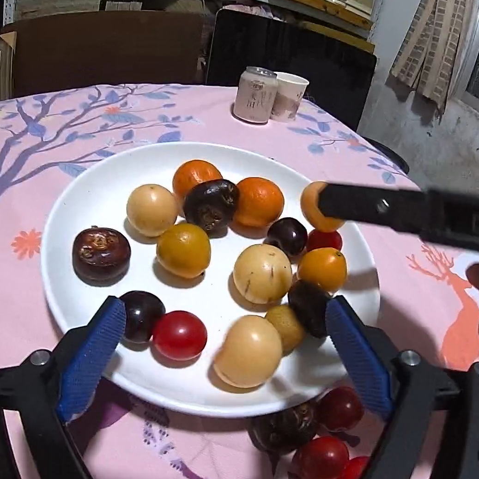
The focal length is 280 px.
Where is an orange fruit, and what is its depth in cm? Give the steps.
Position in the image: (261, 198)
Endpoints: (257, 227), (262, 177)
Span in pixels = sqrt((262 - 257)**2 + (227 - 177)**2) = 50 px
True span ~ 4.2 cm
Depth = focal length * true span / span in pixels = 280 * 4.2 / 50 = 23.5 cm
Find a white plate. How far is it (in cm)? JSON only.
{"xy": [94, 198], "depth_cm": 21.9}
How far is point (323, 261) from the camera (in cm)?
19.1
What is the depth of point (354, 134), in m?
0.515
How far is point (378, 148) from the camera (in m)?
1.388
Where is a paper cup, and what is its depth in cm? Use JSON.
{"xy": [292, 86], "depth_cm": 44.0}
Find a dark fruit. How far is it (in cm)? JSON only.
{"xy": [102, 251], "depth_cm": 17.2}
